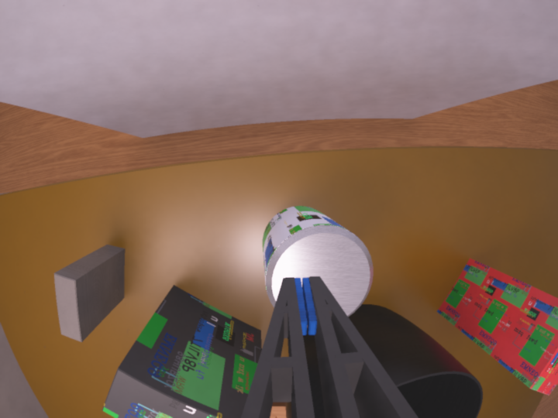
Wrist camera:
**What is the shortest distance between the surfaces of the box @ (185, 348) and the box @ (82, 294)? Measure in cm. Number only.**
4.4

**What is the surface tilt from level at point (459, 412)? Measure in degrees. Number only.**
89

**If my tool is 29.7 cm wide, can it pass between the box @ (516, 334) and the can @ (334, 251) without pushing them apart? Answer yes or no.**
No

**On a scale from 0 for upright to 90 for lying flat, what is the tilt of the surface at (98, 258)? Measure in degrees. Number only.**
0

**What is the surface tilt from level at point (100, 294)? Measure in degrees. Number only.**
90

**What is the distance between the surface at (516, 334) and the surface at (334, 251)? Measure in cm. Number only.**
21.8

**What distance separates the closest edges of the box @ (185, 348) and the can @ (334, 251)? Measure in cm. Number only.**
7.2

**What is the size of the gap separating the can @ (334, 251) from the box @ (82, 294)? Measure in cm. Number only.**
14.9

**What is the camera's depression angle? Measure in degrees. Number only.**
81

